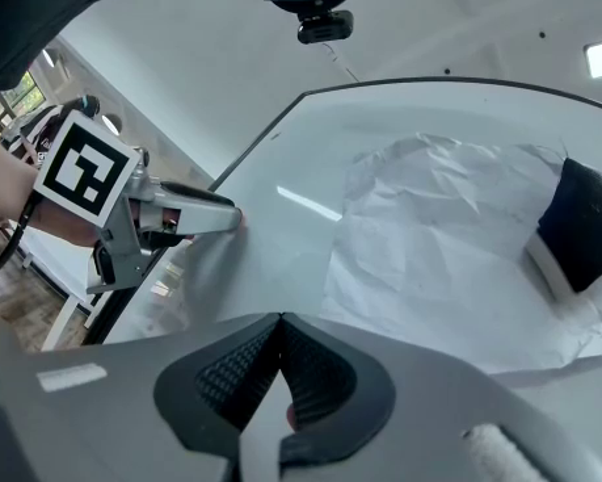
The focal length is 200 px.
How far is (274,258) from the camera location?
0.189 m

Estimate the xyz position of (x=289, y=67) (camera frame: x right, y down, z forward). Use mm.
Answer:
(-108, -2150, 1917)

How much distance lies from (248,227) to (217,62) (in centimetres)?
332.8

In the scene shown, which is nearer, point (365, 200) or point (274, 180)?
point (365, 200)

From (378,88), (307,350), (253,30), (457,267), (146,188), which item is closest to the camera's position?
(307,350)

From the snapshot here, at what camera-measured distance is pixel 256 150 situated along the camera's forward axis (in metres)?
0.340

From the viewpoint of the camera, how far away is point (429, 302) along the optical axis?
4.54 inches

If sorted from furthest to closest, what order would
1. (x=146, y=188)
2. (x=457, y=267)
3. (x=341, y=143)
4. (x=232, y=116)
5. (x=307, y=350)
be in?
1. (x=232, y=116)
2. (x=341, y=143)
3. (x=146, y=188)
4. (x=457, y=267)
5. (x=307, y=350)

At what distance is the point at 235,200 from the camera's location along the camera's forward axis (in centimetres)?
27.1

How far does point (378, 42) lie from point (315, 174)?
2.369 meters

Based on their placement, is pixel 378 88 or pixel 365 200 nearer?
pixel 365 200

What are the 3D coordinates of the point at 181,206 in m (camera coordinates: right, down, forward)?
(-0.112, -0.030, 0.164)

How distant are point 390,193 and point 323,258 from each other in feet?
0.265

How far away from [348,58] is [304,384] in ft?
8.732

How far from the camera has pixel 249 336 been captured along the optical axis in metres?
0.082

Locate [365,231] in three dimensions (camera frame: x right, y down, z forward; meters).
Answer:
(0.050, -0.007, 0.151)

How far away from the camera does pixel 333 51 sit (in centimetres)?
119.3

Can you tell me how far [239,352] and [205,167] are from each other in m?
2.915

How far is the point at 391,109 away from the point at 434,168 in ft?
0.561

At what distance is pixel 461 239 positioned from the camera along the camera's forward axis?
0.131 m

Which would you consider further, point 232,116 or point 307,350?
point 232,116

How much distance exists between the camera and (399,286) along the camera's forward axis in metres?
0.127

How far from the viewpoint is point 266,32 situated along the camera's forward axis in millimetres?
1560
